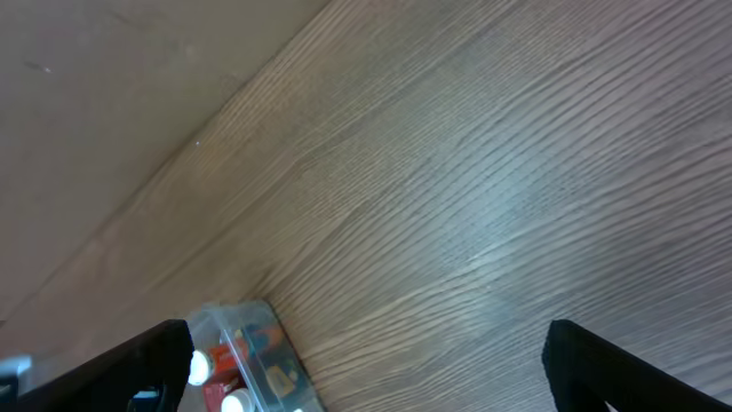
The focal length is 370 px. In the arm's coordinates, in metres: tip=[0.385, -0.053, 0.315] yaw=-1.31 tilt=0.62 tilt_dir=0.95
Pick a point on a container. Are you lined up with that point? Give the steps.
Container: at (240, 325)
Going straight down, the gripper lands at: (492, 248)
Offset right in the image ≈ -0.297 m
Offset up in the image ≈ -0.105 m
Image right, in the arm's axes = (cos(yaw), sin(yaw)) = (cos(-1.31), sin(-1.31)) = (0.258, -0.966)
Image up, in the arm's axes = (-sin(yaw), cos(yaw)) = (0.966, 0.258)
Move = offset right * image right + offset up * image up = -0.297 * (0.258, -0.966) + (-0.105) * (0.966, 0.258) = (-0.178, 0.260) m
New position = tip + move = (0.385, -0.053) + (-0.178, 0.260) = (0.207, 0.207) m
Length of the move = sqrt((-0.178)^2 + 0.260^2) = 0.315 m
Lined up (within 0.02 m)? 0.315 >= 0.02, so no
